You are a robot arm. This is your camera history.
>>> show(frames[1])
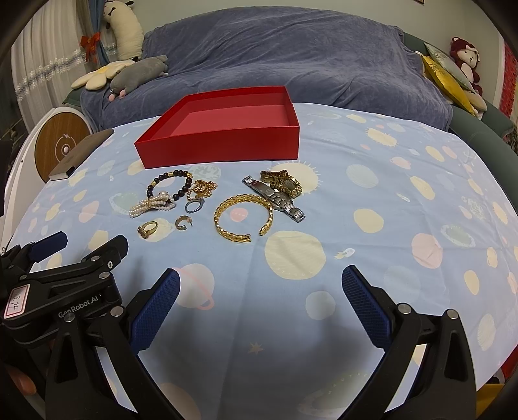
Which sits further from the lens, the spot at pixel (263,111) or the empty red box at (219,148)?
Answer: The spot at pixel (263,111).
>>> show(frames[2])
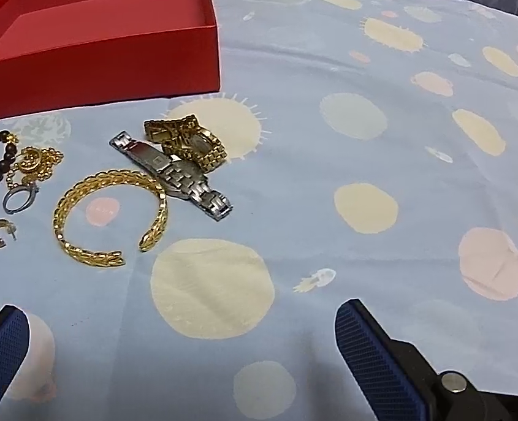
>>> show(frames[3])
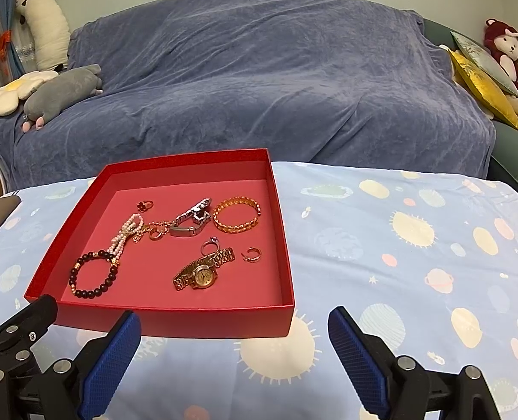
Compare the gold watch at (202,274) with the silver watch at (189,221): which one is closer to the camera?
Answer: The gold watch.
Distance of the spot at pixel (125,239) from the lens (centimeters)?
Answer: 27.7 cm.
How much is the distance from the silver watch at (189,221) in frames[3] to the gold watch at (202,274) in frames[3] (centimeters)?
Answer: 9.7 cm.
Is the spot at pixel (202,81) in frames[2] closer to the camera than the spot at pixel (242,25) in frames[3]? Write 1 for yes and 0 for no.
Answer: 1
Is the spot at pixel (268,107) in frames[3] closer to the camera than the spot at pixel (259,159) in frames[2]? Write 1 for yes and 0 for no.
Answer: 0
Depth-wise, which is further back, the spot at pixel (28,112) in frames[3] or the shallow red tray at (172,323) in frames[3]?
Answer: The spot at pixel (28,112) in frames[3].
